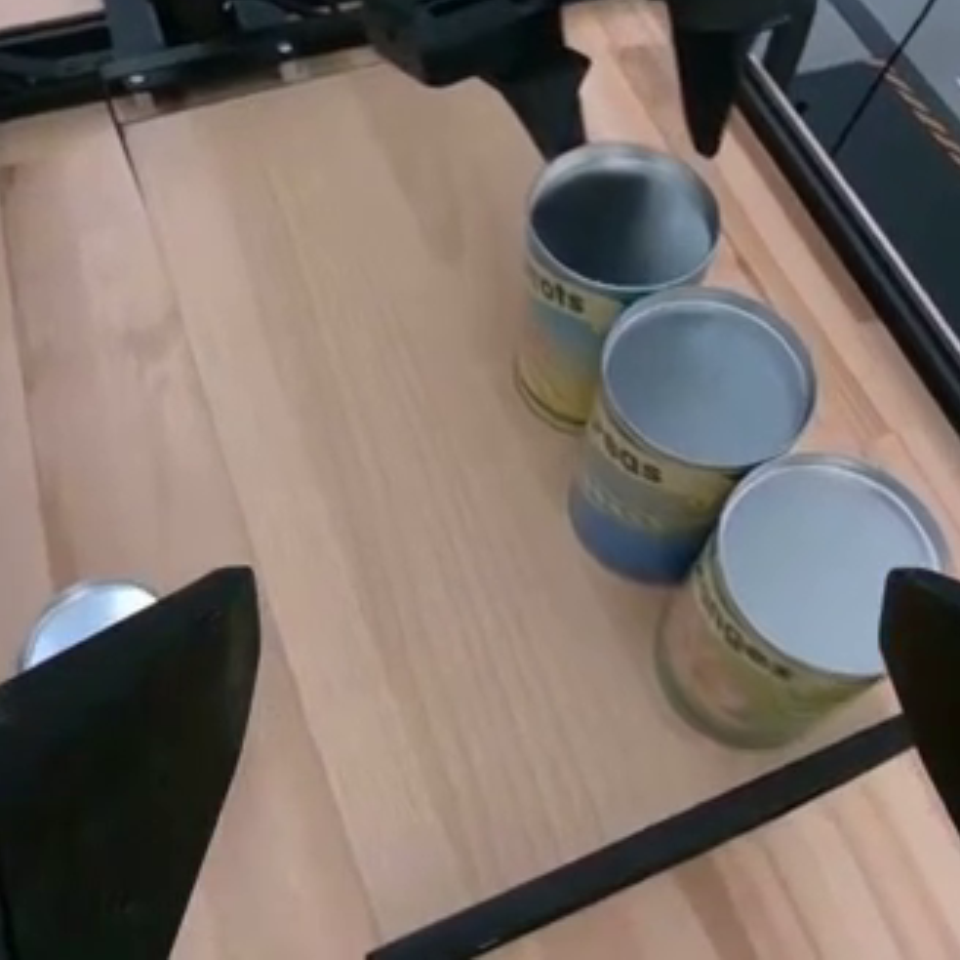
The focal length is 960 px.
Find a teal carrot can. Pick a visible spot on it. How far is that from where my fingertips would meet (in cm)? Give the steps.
Where the fingertips would meet: at (587, 603), depth ≈ 10.9 cm
Teal carrot can: at (624, 209), depth ≈ 33.8 cm
Ahead = object depth − fingertip depth = 33.8 − 10.9 = 22.9 cm
Right of the fingertips ≈ 3.6 cm
Down from the fingertips ≈ -10.1 cm
Straight-line distance = √(ahead² + right² + down²) = √(22.9² + 3.6² + (-10.1)²) = 25.3 cm
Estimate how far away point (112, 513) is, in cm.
52.7
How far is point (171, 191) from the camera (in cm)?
45.6
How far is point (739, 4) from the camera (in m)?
0.283
